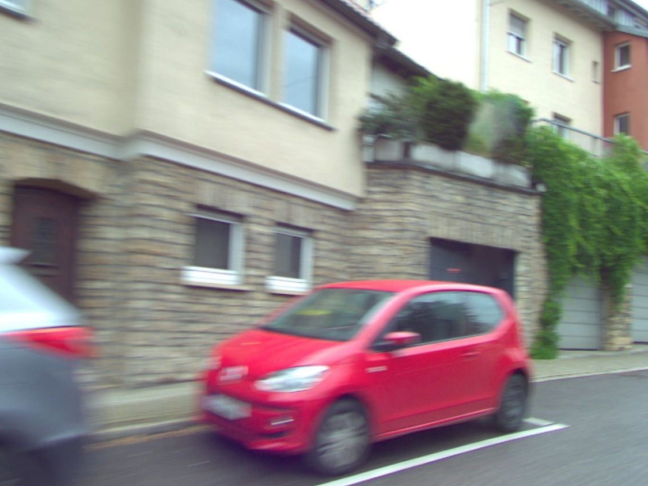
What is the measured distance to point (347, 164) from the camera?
376 inches

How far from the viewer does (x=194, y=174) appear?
24.0 ft

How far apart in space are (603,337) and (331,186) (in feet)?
25.5

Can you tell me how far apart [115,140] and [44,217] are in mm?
1254

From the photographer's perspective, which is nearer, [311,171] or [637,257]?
[311,171]

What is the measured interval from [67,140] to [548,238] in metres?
9.12

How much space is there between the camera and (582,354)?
11629mm

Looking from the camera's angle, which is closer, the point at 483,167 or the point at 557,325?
the point at 483,167

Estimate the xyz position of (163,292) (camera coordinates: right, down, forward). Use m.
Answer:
(-1.98, 0.58, 6.84)

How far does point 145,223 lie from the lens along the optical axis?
6689 mm

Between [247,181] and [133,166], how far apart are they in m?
1.76

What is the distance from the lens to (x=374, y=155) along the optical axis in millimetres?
10175

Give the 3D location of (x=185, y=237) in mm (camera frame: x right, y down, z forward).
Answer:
(-1773, -71, 7138)

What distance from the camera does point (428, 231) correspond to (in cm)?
1005

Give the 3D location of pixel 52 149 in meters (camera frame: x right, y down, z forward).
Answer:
(-3.13, -1.05, 6.33)

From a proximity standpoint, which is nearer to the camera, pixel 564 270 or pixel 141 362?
pixel 141 362

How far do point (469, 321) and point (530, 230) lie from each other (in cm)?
670

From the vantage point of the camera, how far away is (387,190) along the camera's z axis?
32.7 feet

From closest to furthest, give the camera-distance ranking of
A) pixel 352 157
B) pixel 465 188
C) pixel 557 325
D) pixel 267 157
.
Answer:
1. pixel 267 157
2. pixel 352 157
3. pixel 465 188
4. pixel 557 325

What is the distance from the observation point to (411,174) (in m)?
9.99

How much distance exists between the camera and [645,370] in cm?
1039

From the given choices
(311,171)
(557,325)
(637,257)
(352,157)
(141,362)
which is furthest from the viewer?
(637,257)

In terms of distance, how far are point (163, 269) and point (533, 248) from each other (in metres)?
7.63
